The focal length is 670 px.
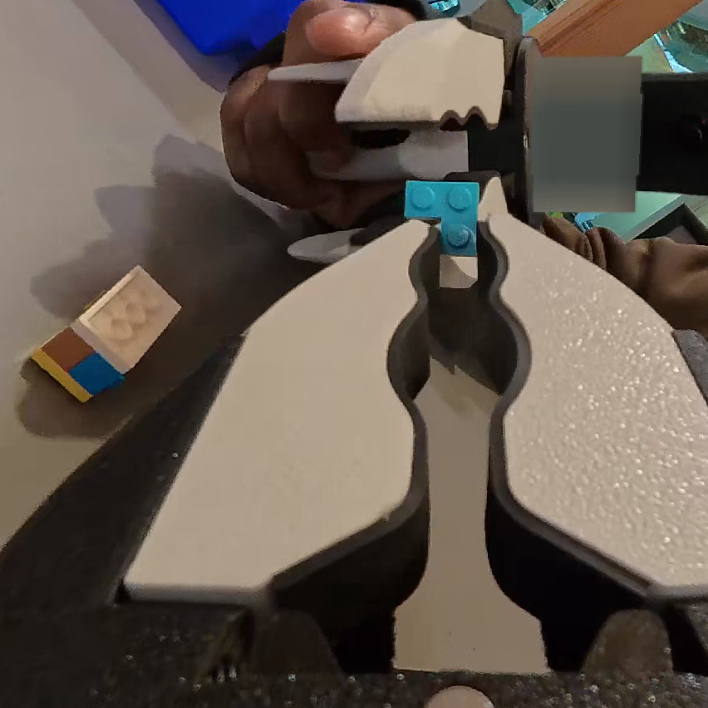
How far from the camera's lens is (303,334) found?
0.320 feet

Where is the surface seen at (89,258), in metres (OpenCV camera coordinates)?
(-0.073, -0.030, 0.205)

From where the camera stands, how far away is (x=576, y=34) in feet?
5.25

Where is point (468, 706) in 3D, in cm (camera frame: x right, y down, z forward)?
(0.9, 2.7, 5.5)

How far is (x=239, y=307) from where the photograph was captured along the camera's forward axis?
25.7cm

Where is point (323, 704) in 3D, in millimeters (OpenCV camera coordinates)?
(-2, 26, 56)

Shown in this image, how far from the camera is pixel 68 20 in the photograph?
0.27 metres

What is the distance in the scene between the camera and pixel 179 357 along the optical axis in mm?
213

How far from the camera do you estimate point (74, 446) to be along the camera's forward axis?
0.17 meters

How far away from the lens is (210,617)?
0.07 m

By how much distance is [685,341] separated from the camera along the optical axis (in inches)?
3.46

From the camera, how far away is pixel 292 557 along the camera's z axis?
71 millimetres
